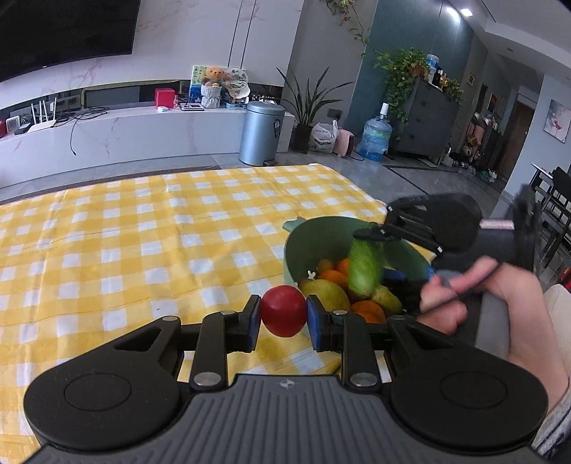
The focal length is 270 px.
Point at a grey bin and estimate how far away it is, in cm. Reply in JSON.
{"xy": [264, 118], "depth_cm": 151.1}
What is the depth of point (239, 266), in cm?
33.8
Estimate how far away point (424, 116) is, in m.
2.52
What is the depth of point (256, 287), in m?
0.31
